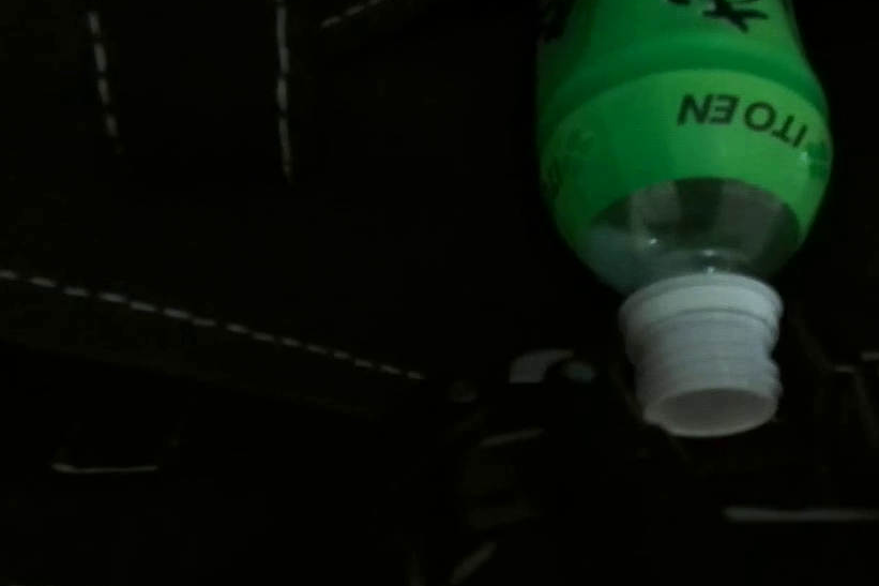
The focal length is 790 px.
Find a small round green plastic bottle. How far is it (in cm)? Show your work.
Pixel: (684, 134)
Edges: (544, 187), (831, 149)
Size in pixels = √((831 - 544)² + (187 - 149)²) = 290 px
Real size ≈ 6.3 cm
Depth = focal length × real size / size in pixels = 790 × 6.3 / 290 = 17.2 cm
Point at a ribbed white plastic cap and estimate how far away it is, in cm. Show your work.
Pixel: (698, 318)
Edges: (700, 273), (700, 436)
Size in pixels = 436 - 273 = 163 px
Real size ≈ 3.2 cm
Depth = focal length × real size / size in pixels = 790 × 3.2 / 163 = 15.5 cm
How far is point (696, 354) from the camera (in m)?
0.150
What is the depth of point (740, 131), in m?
0.160
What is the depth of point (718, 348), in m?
0.150
